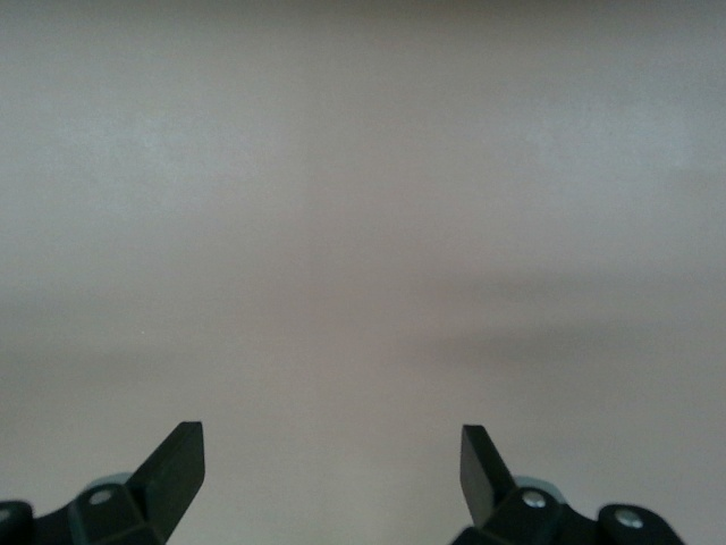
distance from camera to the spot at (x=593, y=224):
22 inches
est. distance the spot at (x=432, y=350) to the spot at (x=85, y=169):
20 inches
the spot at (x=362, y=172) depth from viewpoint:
22 inches
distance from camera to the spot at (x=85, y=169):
21 inches
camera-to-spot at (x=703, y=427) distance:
24 inches
